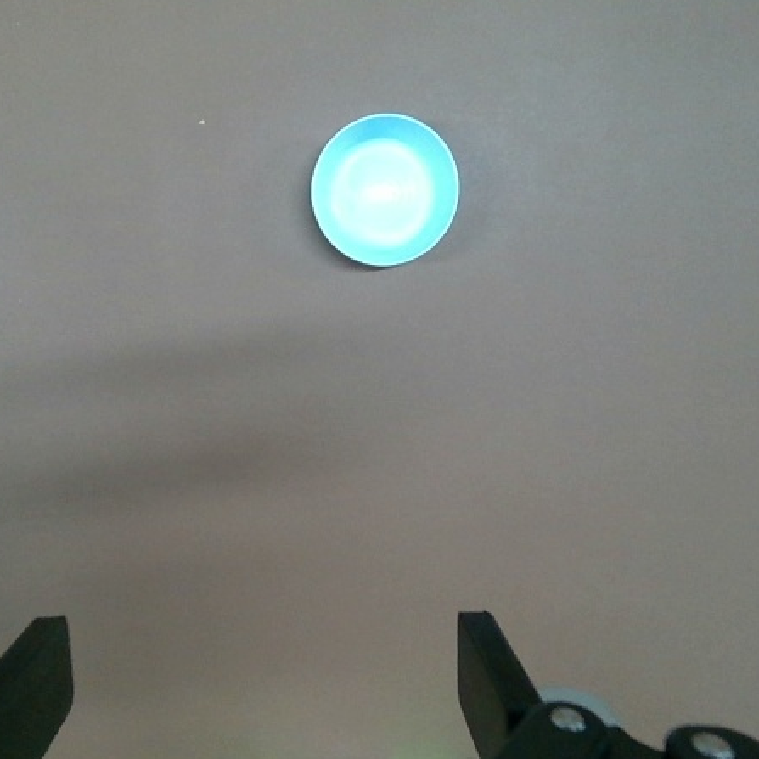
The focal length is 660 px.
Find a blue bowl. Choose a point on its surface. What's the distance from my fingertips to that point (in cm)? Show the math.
Where the fingertips would meet: at (265, 623), depth ~ 16.4 cm
Blue bowl: at (384, 192), depth ~ 56.4 cm
Forward = object depth - fingertip depth = 56.4 - 16.4 = 40.0 cm
Right of the fingertips ~ 7.6 cm
Down from the fingertips ~ -22.5 cm
Total distance = sqrt(forward**2 + right**2 + down**2) = sqrt(40.0**2 + 7.6**2 + (-22.5)**2) = 46.5 cm
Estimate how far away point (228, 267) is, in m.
0.589
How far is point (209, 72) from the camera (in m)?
0.555
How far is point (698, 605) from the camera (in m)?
0.637
